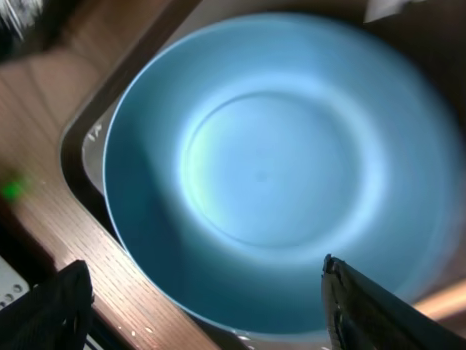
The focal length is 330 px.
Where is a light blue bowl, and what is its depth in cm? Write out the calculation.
Location: (286, 159)
Endpoints: (119, 234), (448, 110)
Apparent size = √((448 − 119)² + (234 − 110)²) = 352 px
Actual size ≈ 22.6 cm
Distance = focal length × actual size ÷ apparent size = 330 × 22.6 ÷ 352 = 21.2 cm
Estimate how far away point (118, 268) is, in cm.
30.7
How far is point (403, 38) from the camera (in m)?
0.19
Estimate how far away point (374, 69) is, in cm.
17.3
